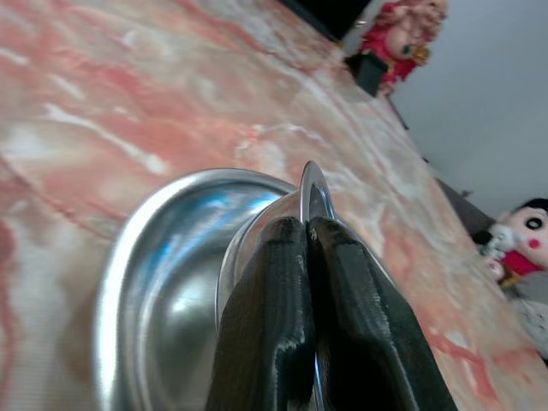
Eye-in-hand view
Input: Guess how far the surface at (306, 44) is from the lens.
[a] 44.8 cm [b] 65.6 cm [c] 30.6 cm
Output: b
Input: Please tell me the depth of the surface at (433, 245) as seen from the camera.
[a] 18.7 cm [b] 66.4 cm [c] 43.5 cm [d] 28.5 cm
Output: c
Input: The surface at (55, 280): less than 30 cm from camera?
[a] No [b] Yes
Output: b
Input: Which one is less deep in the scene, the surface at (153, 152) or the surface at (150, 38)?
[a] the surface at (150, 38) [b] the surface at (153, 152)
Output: b
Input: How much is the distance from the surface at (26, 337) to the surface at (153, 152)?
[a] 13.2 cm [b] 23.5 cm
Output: a
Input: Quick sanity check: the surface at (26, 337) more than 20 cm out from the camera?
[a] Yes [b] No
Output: b
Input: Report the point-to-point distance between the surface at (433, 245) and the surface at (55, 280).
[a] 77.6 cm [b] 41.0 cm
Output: b
